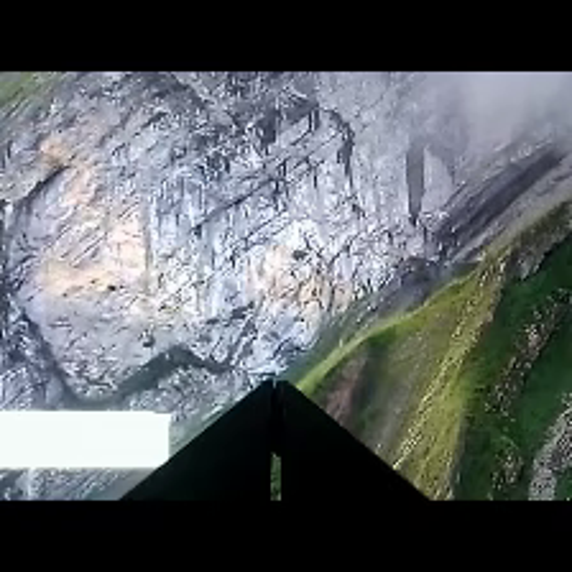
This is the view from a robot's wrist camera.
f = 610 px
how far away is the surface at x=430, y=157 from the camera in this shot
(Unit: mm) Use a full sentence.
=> The surface at x=430, y=157 is at a depth of 376 mm.
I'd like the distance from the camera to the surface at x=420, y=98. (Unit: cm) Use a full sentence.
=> From the lens, the surface at x=420, y=98 is about 37.8 cm away.
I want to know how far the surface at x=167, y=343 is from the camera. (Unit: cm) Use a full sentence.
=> In this image, the depth of the surface at x=167, y=343 is roughly 36.0 cm.
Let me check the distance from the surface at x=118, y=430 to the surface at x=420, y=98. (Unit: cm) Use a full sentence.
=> The straight-line distance between the surface at x=118, y=430 and the surface at x=420, y=98 is 27.0 cm.
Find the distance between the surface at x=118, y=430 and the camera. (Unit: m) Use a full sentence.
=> The estimated depth of the surface at x=118, y=430 from the camera is 0.355 m.
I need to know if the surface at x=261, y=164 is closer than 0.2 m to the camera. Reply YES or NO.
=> NO
